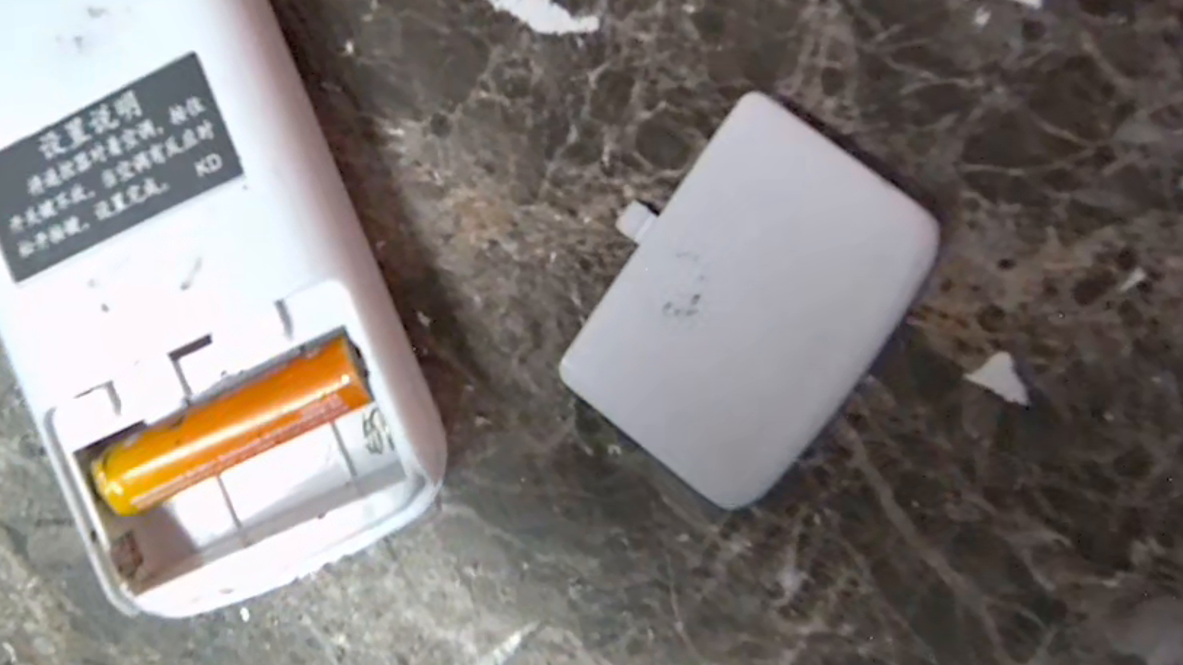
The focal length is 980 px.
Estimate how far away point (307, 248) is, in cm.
13.4
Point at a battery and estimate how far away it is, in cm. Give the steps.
Position in the image: (309, 387)
Edge pixels: (98, 490), (360, 367)
Apparent size = √((360 − 98)² + (490 − 367)²) = 289 px
Actual size ≈ 4.3 cm
Distance from the camera = focal length × actual size ÷ apparent size = 980 × 4.3 ÷ 289 = 14.6 cm
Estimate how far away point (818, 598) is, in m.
0.146
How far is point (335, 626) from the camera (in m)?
0.156
